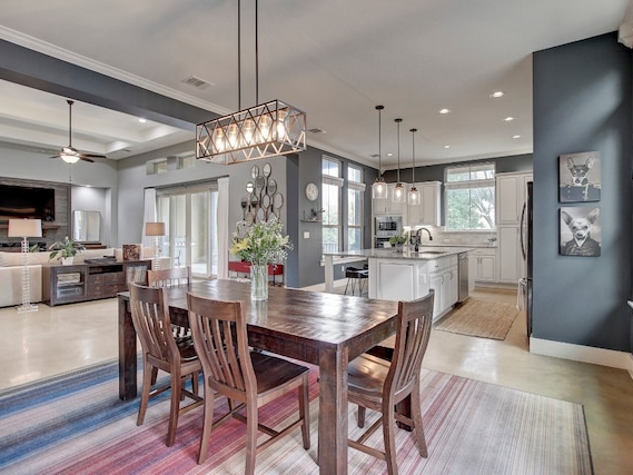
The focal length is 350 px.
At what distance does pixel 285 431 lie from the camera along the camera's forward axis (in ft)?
5.92

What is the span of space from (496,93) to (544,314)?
274 centimetres

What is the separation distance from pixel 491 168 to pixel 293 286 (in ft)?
16.8

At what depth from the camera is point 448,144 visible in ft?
21.7

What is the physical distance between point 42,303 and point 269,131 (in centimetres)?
556

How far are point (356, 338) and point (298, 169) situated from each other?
16.7 feet

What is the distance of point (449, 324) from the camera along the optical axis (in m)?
4.36

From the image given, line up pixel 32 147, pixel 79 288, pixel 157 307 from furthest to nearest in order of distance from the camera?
pixel 32 147 → pixel 79 288 → pixel 157 307

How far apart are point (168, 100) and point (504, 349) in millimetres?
4724

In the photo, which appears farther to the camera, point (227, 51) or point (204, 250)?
point (204, 250)

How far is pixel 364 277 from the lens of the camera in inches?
210

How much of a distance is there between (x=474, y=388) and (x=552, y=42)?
10.3ft

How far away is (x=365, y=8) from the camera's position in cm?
269

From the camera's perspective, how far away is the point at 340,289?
6.84 m

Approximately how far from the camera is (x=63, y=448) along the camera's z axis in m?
1.95

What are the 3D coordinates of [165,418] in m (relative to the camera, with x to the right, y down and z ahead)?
(-0.96, 1.16, 2.24)

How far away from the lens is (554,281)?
3.19 m

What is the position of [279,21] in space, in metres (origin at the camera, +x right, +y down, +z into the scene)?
(-0.30, -1.79, 2.89)

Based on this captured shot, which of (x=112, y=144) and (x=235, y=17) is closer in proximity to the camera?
(x=235, y=17)

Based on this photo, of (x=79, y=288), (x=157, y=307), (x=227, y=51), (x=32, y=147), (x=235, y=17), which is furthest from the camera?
(x=32, y=147)

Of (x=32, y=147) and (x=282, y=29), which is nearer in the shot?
(x=282, y=29)

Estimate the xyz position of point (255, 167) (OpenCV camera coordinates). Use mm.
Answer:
(-1166, -1343, 6688)

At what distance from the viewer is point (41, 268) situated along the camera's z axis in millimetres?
5629
